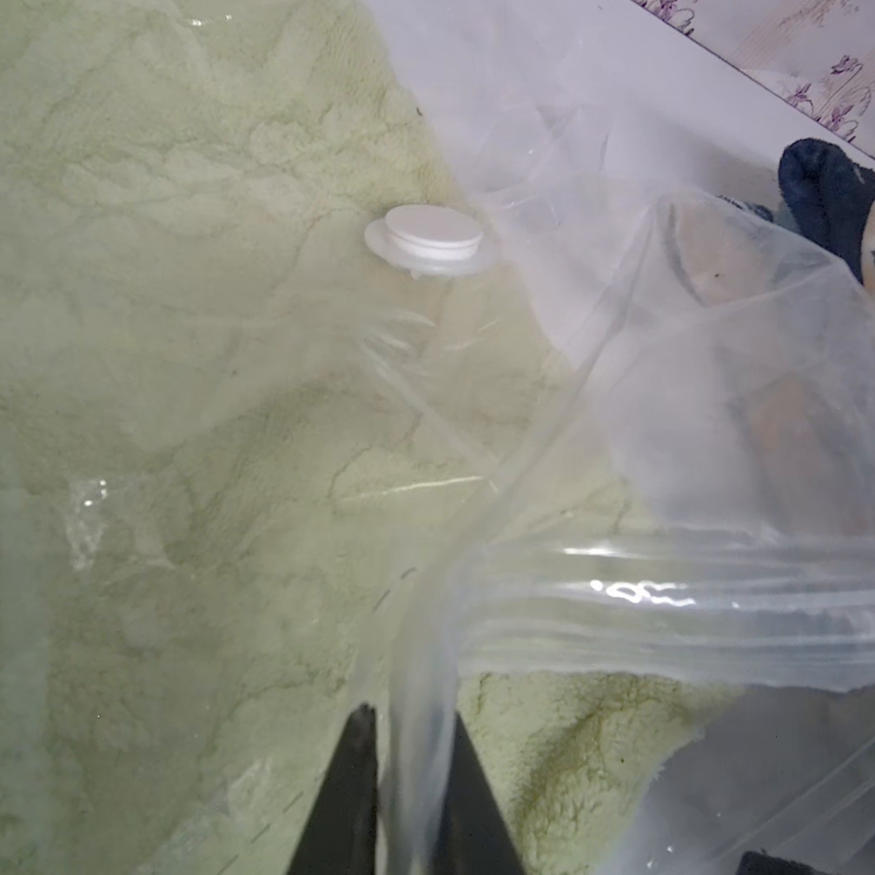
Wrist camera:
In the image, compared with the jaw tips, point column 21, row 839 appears lower.
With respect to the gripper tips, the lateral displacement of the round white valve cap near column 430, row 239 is 9 mm to the right.
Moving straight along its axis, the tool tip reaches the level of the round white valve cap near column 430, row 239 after 179 mm.
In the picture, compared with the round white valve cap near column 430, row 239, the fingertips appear lower.
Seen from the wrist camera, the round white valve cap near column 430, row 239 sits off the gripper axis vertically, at 37 mm up.
